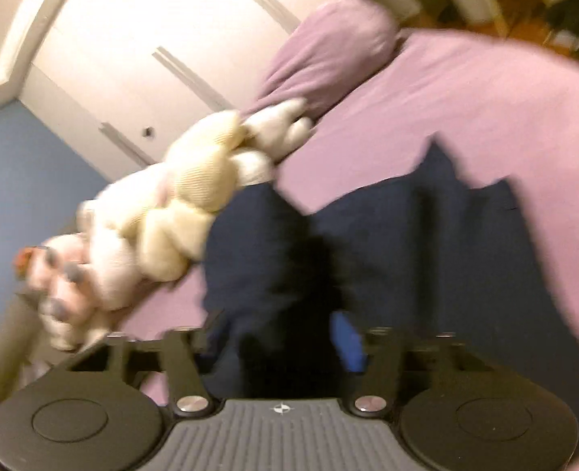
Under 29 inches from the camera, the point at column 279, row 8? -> No
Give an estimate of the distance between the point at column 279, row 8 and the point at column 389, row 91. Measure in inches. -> About 65.6 inches
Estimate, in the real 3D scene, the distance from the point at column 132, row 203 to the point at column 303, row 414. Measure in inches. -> About 35.6 inches
